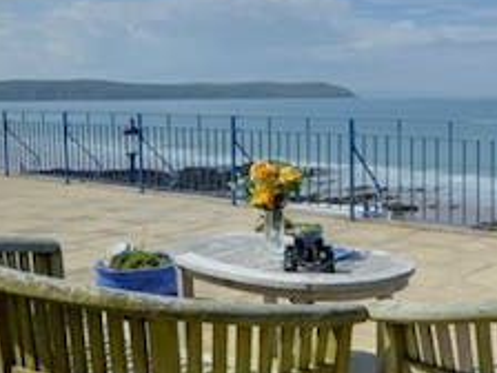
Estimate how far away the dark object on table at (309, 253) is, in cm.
330.5
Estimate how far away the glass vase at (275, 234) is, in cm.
374.2
